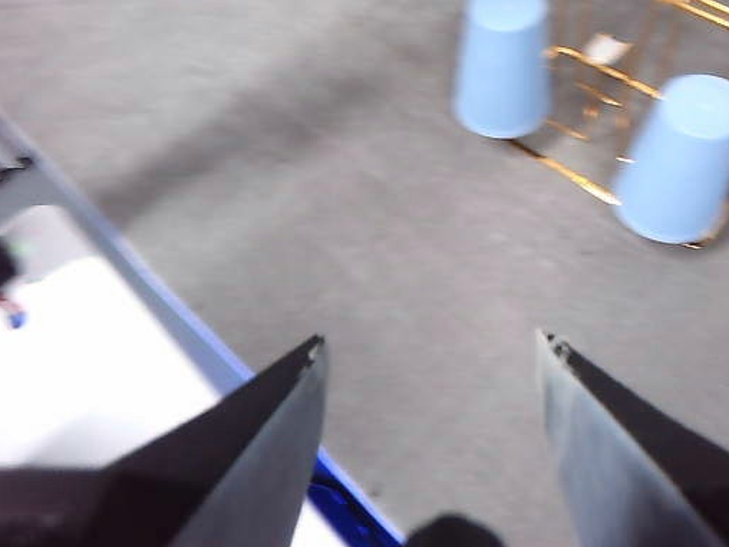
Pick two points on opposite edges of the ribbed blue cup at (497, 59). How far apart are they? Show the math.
True size ~ 7.0 cm
Endpoints: (458, 59), (546, 59)
Size in pixels = 546 - 458 = 88 px
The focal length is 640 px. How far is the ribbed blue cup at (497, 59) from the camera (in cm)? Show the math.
Depth = focal length * true size / size in pixels = 640 * 7.0 / 88 = 50.9 cm
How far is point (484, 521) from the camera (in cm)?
44.1
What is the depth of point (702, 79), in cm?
43.2
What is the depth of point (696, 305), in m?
0.51
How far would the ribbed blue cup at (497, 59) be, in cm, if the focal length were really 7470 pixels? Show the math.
Depth = focal length * true size / size in pixels = 7470 * 7.0 / 88 = 594.2 cm
